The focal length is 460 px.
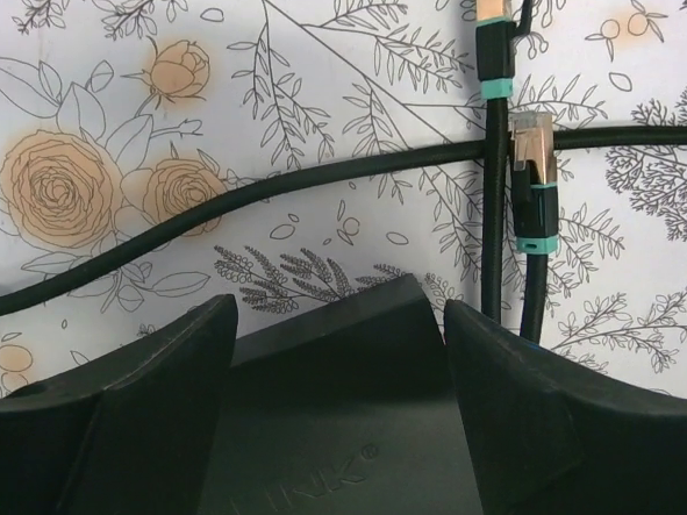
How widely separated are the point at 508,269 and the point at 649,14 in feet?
0.30

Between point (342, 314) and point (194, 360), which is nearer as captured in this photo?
point (194, 360)

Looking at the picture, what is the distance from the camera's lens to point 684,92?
14.9 cm

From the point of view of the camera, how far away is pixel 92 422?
0.07 m

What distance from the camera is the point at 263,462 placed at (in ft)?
0.49

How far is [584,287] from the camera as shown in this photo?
166 millimetres

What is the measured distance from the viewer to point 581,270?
164 mm

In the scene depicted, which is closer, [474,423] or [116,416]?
[116,416]

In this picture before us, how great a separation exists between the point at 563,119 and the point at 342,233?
0.08 metres

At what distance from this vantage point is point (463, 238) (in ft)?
0.52

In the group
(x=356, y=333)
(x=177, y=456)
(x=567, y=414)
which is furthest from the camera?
(x=356, y=333)

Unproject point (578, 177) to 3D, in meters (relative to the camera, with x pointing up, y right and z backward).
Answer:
(0.028, 0.081, -0.155)

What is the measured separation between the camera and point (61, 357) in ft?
0.54

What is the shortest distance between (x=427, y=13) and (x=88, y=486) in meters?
0.15

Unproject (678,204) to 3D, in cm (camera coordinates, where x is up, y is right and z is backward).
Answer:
(1.9, 11.8, -15.9)

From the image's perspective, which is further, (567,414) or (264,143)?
(264,143)

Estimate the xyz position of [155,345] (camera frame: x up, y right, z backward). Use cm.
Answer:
(-1.9, -4.2, -10.0)

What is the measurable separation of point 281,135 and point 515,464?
0.372ft

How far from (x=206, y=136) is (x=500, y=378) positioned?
113 millimetres

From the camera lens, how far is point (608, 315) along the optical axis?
16.9 cm

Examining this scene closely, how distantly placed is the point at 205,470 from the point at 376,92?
4.82 inches

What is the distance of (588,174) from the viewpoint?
6.12 inches

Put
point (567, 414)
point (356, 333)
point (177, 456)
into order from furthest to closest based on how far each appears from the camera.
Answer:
point (356, 333) > point (177, 456) > point (567, 414)
